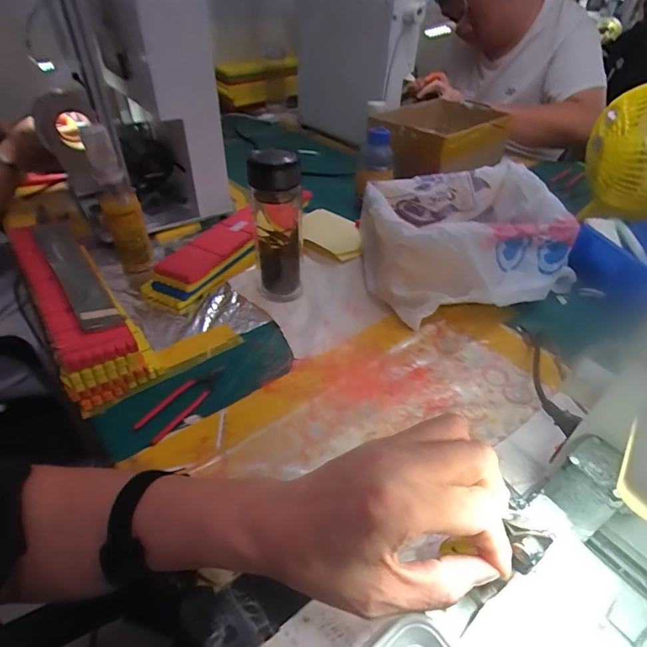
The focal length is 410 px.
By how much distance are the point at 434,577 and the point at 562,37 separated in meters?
1.536

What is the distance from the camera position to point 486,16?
1.310m

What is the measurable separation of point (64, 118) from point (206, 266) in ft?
2.870

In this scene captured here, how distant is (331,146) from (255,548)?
1373mm

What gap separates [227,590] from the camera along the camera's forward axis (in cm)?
33.2

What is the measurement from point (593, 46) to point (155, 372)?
1.423 m

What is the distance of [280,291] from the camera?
2.114 feet

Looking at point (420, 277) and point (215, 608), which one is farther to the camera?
point (420, 277)

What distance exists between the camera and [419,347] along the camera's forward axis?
548 millimetres

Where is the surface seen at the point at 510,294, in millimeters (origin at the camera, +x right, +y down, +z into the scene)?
(254, -39, 560)

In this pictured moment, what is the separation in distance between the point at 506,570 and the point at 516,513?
0.032 metres

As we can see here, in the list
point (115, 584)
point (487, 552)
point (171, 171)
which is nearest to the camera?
point (487, 552)

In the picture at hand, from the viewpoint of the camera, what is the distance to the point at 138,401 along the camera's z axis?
1.608 feet

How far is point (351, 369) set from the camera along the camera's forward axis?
50.9 cm

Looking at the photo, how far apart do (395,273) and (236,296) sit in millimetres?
259

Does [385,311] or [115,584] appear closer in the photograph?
[115,584]

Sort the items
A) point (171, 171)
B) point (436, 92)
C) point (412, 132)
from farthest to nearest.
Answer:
point (436, 92)
point (171, 171)
point (412, 132)

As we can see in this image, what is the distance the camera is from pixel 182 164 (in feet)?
3.075

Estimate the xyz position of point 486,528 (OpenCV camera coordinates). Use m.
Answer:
(0.083, 0.104, 0.210)

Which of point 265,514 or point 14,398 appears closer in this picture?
point 265,514

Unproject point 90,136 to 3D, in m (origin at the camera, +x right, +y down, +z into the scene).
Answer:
(-0.384, -0.308, 0.681)

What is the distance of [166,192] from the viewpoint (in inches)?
39.68

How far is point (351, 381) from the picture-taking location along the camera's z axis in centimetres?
49.3
